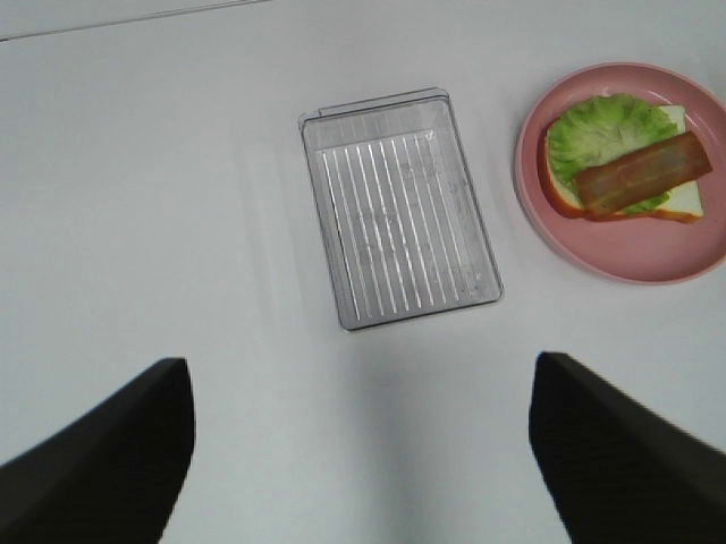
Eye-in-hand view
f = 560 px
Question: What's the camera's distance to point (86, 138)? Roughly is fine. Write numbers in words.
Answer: fifty-two centimetres

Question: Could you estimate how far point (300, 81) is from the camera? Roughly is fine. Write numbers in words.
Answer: fifty-four centimetres

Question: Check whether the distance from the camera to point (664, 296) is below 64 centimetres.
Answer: yes

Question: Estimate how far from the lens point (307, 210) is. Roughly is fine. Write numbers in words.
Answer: fifty-one centimetres

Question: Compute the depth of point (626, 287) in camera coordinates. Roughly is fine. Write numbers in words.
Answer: fifty centimetres

